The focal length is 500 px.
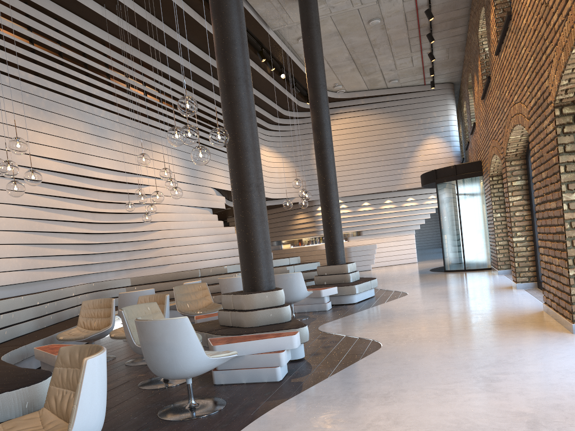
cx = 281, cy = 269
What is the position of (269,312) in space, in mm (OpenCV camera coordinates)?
(-127, 468, 5287)

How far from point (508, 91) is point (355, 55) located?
7.07 metres

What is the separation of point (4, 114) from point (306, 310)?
17.7 ft

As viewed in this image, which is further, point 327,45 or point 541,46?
point 327,45

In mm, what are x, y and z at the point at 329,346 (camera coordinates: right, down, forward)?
(543, 874, 5582)

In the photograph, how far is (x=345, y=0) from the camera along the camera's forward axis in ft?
33.0

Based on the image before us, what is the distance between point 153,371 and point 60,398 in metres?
1.03

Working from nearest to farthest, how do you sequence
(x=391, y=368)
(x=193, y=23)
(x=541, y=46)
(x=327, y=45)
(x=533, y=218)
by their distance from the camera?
(x=391, y=368) < (x=541, y=46) < (x=533, y=218) < (x=193, y=23) < (x=327, y=45)

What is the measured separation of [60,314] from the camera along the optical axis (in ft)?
26.0

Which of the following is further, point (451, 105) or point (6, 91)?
point (451, 105)

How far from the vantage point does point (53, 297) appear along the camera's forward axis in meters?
7.72

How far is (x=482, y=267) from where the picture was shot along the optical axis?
41.6 ft

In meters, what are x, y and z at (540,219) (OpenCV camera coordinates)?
(3.14, -0.60, 6.00)

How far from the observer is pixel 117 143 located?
8975 mm

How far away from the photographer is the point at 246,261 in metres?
5.50

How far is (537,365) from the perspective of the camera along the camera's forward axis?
3.95 meters

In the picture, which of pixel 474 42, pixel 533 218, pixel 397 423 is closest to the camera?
pixel 397 423

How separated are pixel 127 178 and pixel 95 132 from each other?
108cm

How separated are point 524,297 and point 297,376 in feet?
15.4

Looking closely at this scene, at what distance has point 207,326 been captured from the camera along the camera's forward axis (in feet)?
18.9

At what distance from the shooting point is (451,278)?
11.6 meters

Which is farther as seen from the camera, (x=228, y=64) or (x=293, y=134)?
(x=293, y=134)

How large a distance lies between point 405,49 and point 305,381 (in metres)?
11.9
